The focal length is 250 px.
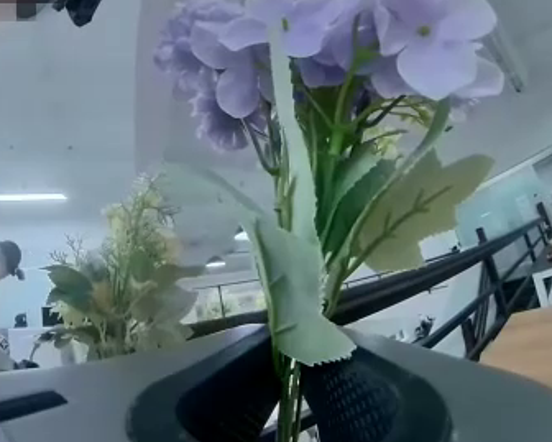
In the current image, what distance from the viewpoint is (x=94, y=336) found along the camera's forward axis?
19.8 cm

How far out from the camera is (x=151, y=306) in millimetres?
210

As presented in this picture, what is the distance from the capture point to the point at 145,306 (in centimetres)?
20.7

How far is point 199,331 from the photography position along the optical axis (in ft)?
1.386

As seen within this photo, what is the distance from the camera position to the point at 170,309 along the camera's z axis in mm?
216
